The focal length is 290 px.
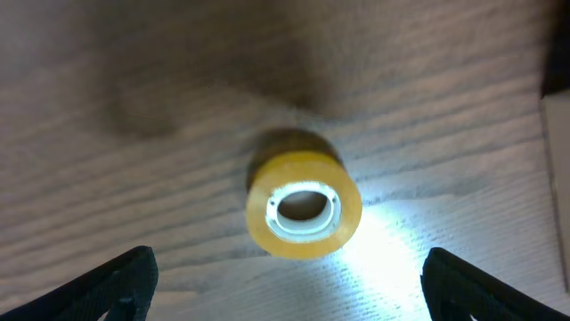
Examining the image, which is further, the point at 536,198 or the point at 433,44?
the point at 536,198

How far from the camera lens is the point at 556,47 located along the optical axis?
0.141m

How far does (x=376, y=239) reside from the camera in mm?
166

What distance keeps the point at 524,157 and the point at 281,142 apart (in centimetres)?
13.2

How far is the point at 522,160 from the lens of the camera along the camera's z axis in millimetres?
156

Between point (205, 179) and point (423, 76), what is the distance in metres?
0.123

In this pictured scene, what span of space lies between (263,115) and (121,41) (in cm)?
7.4

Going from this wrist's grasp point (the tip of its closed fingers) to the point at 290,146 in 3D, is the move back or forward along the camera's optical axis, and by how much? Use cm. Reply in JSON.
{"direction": "forward", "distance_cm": 5.4}

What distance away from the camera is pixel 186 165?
0.150 metres

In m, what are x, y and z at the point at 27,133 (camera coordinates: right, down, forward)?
(-0.131, -0.014, 0.144)

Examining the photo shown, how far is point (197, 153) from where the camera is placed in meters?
0.149

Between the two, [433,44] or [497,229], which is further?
[497,229]

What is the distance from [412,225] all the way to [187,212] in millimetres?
126

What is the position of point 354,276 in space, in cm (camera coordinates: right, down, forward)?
(4.0, 6.9, 17.2)

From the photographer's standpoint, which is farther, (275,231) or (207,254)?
(207,254)

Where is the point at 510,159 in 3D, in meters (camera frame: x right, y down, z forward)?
(0.121, -0.001, 0.155)

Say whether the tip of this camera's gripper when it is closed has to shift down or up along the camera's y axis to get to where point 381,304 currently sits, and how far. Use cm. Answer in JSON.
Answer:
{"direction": "down", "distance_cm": 5.5}

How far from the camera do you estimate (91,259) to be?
0.163m

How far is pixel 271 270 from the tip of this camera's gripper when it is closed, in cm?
8.0

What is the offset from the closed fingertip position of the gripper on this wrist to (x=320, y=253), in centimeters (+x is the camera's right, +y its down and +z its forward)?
(1.7, 1.3, 5.0)

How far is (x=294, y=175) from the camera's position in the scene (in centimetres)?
13.5

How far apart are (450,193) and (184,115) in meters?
0.148

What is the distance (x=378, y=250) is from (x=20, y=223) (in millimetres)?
200

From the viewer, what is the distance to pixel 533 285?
0.583ft

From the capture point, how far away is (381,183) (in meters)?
0.157
